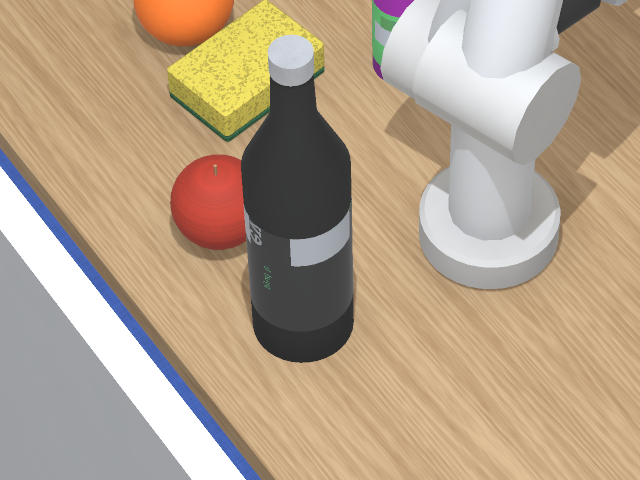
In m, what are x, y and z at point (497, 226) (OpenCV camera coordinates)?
(0.132, -0.010, 1.779)

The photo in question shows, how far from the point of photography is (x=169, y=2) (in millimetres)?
1909

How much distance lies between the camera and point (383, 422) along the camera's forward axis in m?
1.74

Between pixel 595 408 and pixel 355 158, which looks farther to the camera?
pixel 355 158

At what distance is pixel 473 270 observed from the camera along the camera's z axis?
1788 mm

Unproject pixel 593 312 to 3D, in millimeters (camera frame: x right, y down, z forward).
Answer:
(205, 54, 1793)

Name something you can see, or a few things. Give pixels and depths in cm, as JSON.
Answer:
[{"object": "sponge", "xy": [235, 71], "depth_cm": 190.1}]

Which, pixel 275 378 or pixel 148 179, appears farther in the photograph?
pixel 148 179

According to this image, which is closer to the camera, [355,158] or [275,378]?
[275,378]

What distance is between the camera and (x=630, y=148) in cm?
188.9

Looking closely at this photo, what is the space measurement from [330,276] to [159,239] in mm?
198

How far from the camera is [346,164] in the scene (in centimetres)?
163.7

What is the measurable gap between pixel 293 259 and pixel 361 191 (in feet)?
0.69

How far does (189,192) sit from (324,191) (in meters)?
0.20

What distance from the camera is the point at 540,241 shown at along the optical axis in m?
1.79

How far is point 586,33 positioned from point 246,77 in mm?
289

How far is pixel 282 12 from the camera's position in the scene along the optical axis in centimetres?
193.9

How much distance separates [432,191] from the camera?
1.82m
